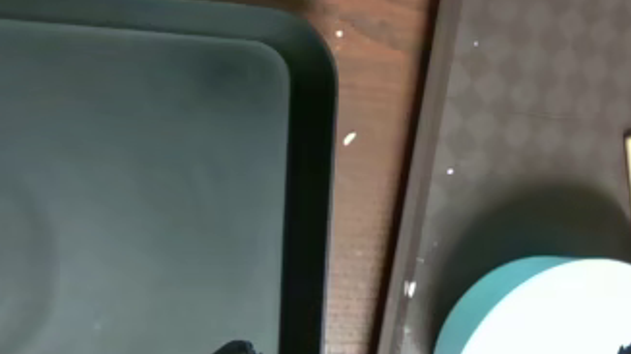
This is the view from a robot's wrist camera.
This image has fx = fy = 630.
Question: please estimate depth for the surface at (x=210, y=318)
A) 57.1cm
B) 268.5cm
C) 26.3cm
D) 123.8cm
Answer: C) 26.3cm

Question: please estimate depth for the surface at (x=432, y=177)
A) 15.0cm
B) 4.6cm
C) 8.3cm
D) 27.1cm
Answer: D) 27.1cm

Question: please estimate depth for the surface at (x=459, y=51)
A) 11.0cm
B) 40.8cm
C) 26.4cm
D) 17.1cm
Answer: C) 26.4cm

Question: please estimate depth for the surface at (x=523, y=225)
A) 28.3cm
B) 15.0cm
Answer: A) 28.3cm

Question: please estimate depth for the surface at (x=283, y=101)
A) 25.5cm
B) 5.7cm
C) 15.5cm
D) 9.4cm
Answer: A) 25.5cm

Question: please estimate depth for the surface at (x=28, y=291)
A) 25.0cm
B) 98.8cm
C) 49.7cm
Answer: A) 25.0cm

